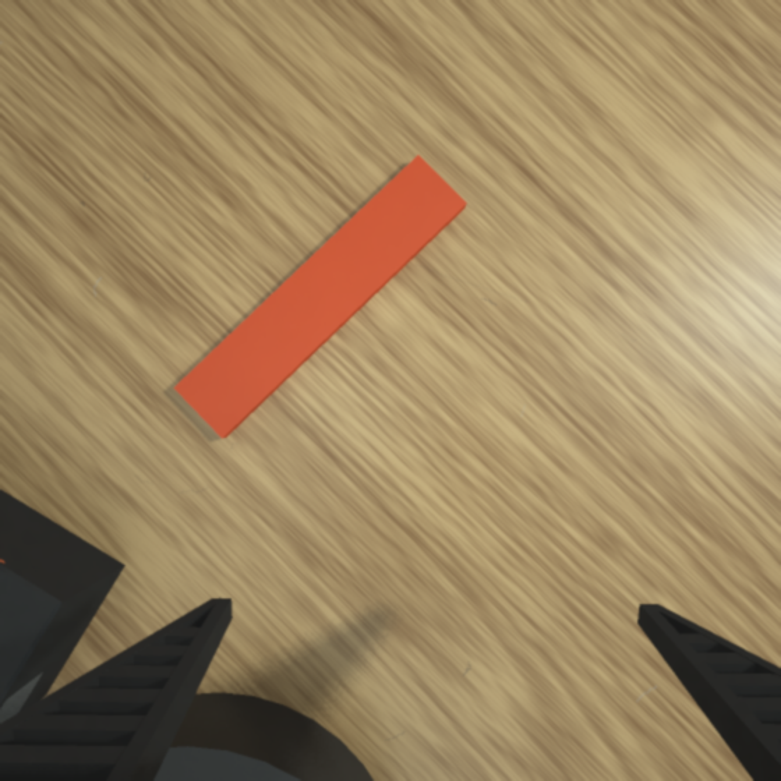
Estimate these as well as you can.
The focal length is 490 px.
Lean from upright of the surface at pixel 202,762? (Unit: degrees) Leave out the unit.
90

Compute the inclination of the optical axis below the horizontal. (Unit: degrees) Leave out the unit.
88

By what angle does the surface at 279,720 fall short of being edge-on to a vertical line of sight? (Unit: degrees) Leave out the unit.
0

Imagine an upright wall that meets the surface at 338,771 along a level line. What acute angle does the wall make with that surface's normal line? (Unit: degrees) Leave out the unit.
90

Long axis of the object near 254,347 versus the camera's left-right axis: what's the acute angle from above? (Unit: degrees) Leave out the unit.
44

